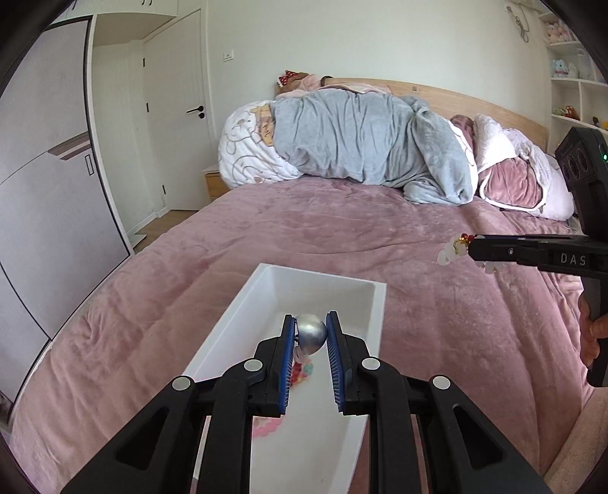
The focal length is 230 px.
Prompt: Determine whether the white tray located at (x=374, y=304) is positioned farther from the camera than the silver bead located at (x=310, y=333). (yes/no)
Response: Yes.

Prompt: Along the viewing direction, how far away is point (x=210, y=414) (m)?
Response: About 0.063 m.

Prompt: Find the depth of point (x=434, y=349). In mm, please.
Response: About 303 mm.

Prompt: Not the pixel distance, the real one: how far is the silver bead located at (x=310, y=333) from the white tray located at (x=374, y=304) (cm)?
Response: About 18.0 cm.

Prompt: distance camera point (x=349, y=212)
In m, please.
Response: About 0.716 m.

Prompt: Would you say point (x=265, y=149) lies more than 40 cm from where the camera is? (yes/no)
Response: Yes.

